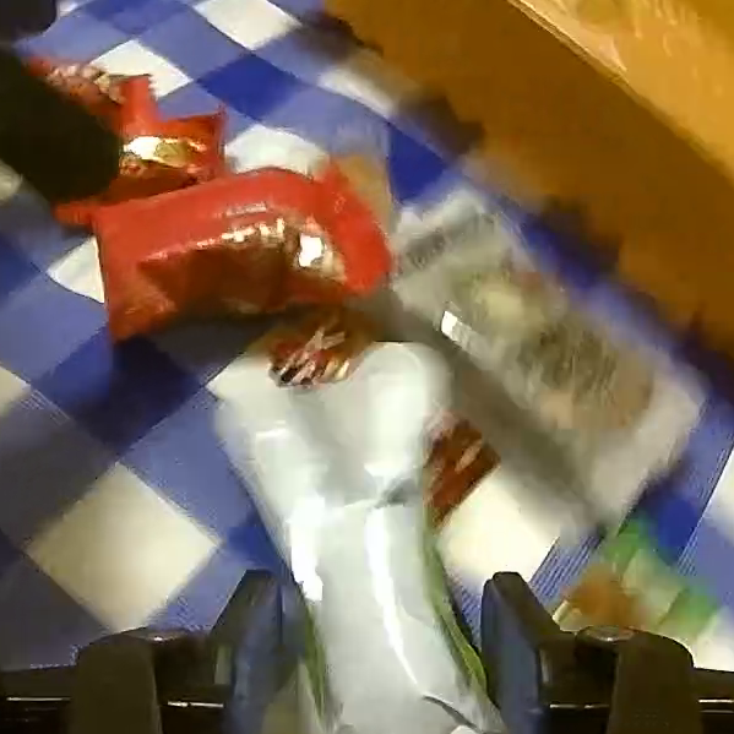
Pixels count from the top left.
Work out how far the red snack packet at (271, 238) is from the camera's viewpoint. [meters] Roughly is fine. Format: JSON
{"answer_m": 0.19}
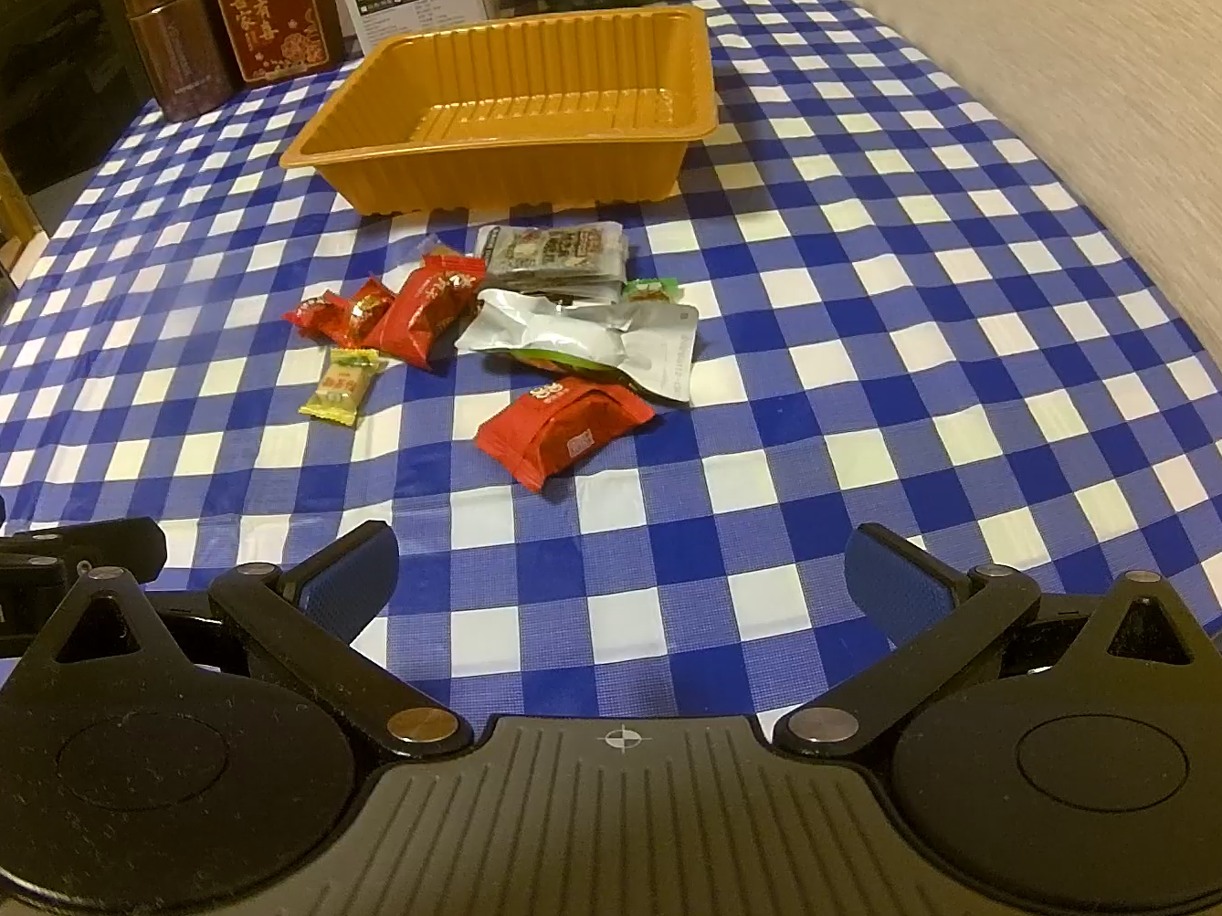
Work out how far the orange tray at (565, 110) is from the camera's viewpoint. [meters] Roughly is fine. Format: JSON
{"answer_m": 0.52}
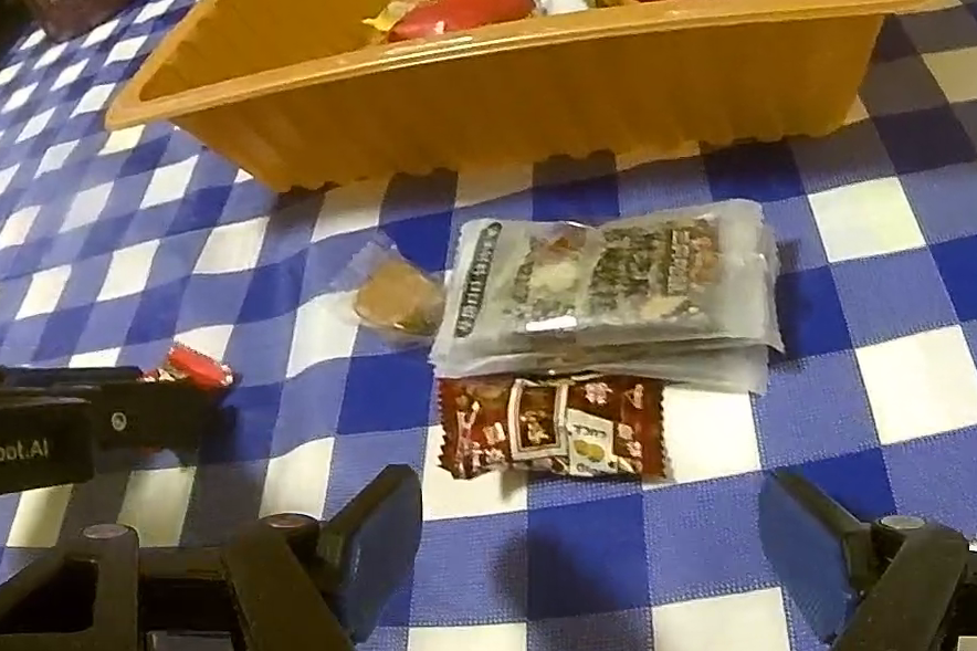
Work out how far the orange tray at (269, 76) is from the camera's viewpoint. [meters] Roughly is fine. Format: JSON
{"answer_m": 0.23}
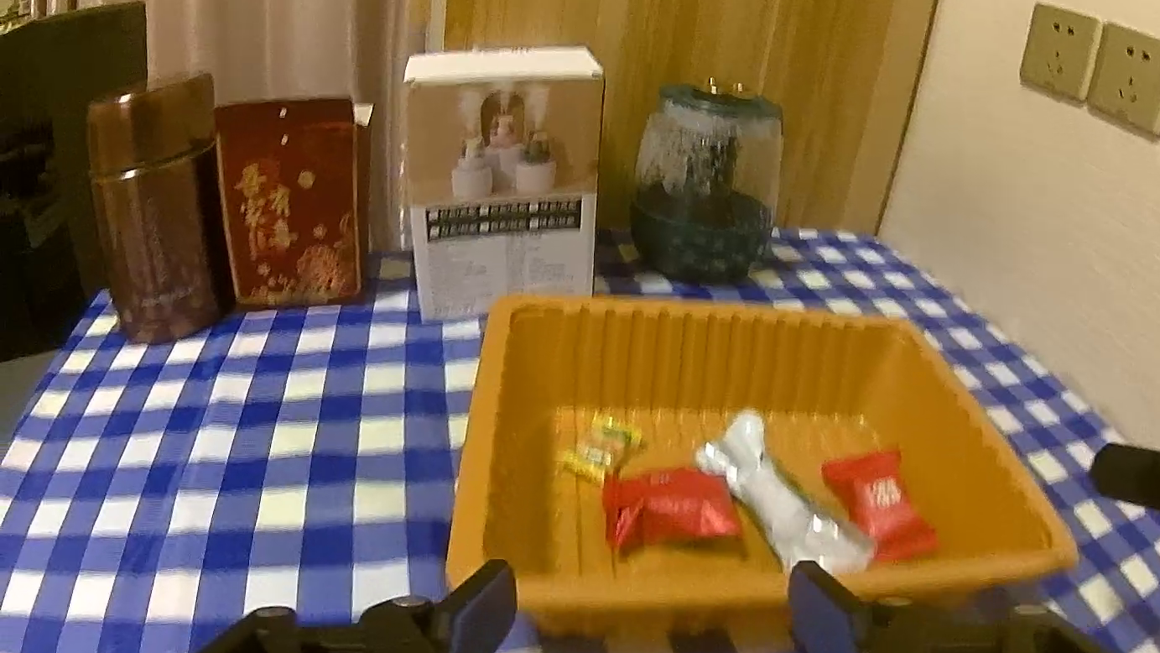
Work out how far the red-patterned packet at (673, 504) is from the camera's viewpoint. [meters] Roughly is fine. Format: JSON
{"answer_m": 0.29}
